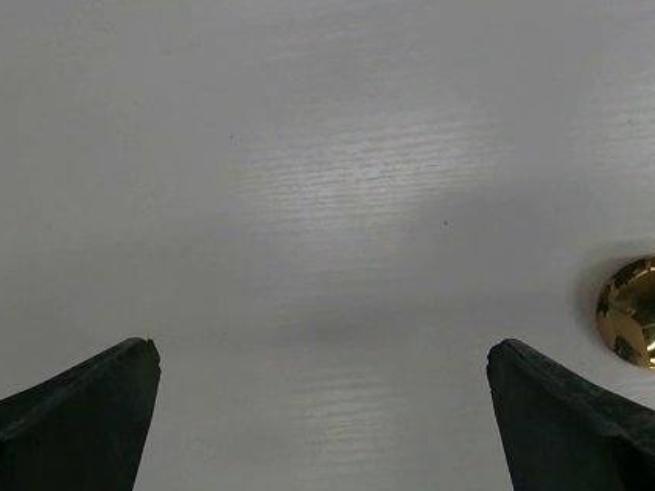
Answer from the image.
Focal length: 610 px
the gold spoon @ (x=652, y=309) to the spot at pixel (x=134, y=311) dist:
20 cm
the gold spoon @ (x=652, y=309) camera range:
20 cm
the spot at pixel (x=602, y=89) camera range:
22 cm
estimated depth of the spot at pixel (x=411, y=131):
23 cm
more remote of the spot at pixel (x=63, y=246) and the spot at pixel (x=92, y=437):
the spot at pixel (x=63, y=246)
